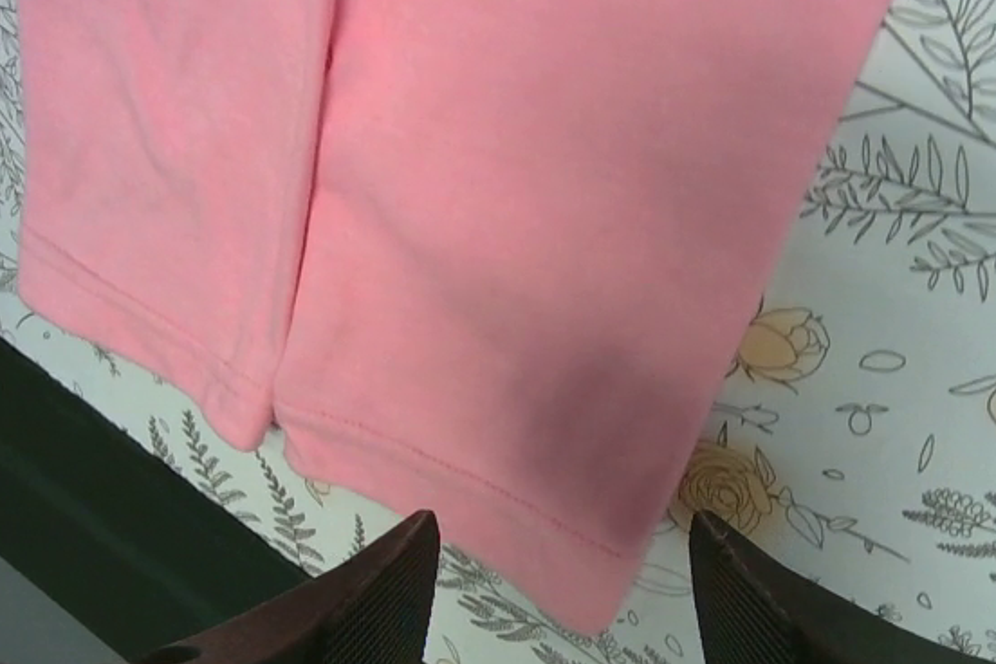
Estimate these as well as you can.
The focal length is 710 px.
Q: For a grab at the centre of this view, which way would the grab be too far relative to the stitched hem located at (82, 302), left or right? Return JSON.
A: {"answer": "right"}
Q: Is the gripper's right side, from the camera's view, the side facing the stitched hem? Return JSON.
A: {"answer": "no"}
